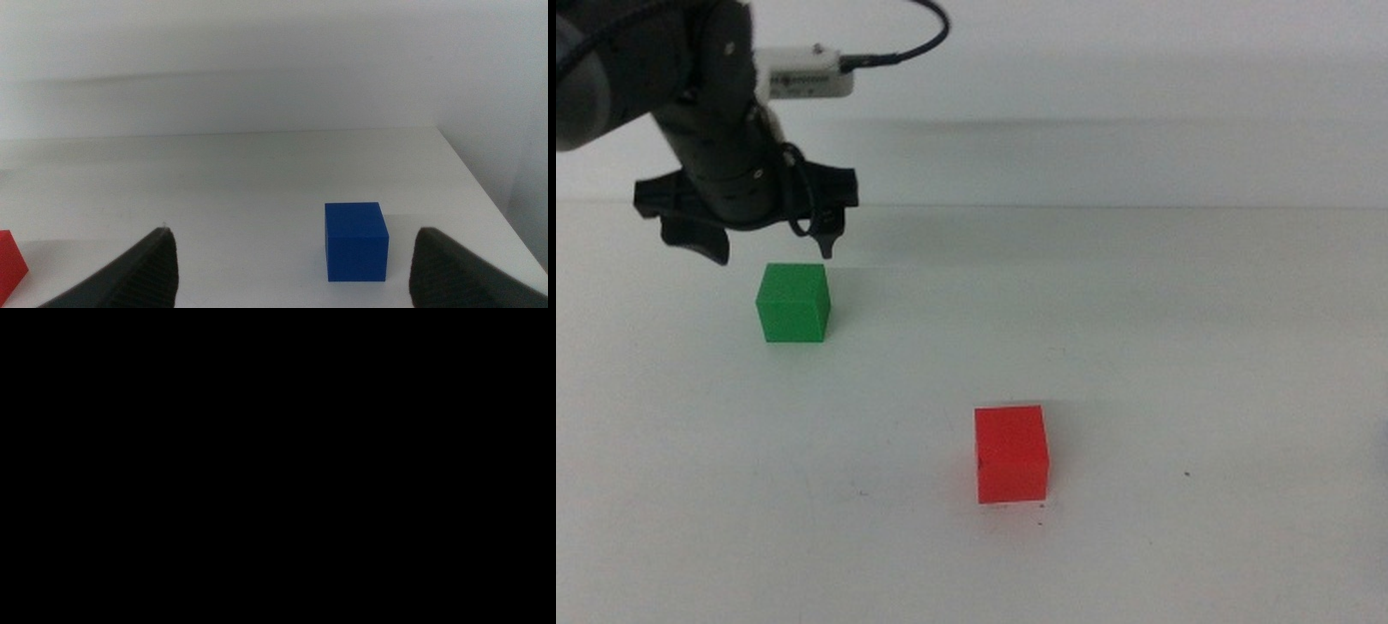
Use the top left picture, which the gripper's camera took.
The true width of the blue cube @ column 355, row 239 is 5.1 centimetres.
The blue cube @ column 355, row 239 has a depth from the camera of 32.0 centimetres.
